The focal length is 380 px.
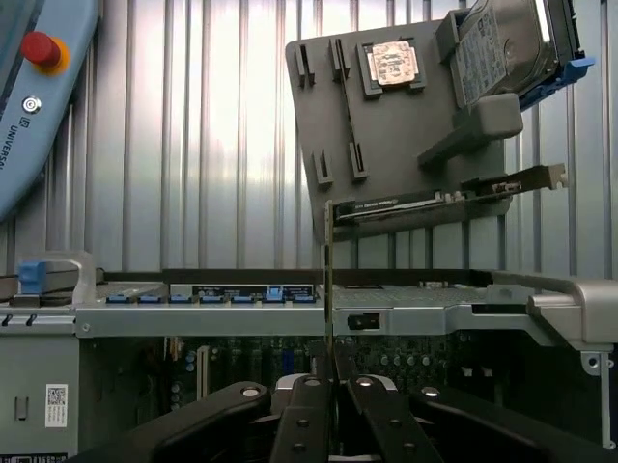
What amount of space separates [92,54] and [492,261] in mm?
479

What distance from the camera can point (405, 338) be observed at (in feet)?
1.24

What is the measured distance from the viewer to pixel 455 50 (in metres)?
0.38

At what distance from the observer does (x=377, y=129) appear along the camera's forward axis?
397 millimetres

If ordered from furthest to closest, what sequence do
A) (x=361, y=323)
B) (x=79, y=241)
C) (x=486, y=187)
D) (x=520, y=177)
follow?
1. (x=79, y=241)
2. (x=486, y=187)
3. (x=520, y=177)
4. (x=361, y=323)

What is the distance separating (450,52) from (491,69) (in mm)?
77

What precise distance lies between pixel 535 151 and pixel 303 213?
0.26 m

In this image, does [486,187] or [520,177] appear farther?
[486,187]

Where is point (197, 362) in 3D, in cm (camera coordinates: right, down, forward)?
(-10.7, 12.2, 36.7)

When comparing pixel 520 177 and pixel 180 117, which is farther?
pixel 180 117

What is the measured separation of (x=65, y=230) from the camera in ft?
1.27

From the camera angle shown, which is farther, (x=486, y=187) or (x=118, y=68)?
(x=118, y=68)

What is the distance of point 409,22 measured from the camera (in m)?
0.41

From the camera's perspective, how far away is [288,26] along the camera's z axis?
40.8 centimetres

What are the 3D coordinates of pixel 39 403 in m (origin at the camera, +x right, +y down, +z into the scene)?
(-0.162, 0.101, 0.226)

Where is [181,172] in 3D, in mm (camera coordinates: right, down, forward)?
(-132, -67, 396)

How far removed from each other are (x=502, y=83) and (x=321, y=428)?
32.8 cm

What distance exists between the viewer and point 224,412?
90mm

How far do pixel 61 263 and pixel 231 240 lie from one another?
0.16 metres

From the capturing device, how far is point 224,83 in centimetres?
40.2

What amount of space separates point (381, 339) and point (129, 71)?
382 mm

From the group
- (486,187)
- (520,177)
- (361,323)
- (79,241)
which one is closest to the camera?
(361,323)

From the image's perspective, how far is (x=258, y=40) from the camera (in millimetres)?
406
